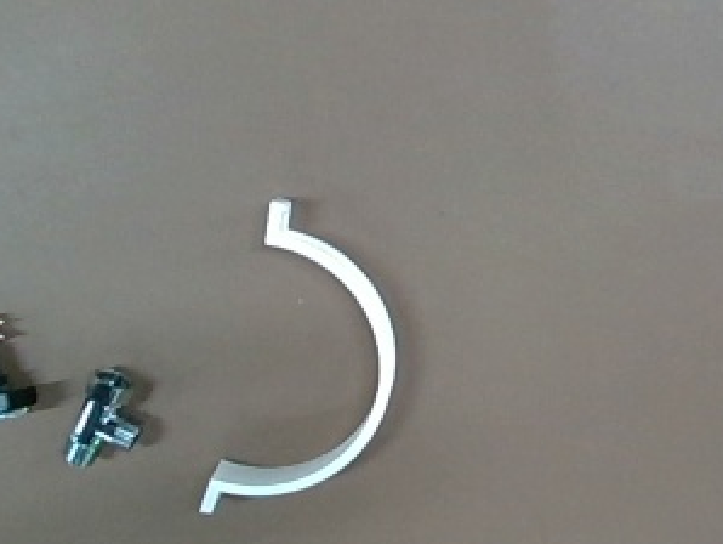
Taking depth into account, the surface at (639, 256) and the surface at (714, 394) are 3.9in apart.
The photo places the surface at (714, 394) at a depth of 21.8in.
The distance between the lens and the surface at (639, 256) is 21.4in.
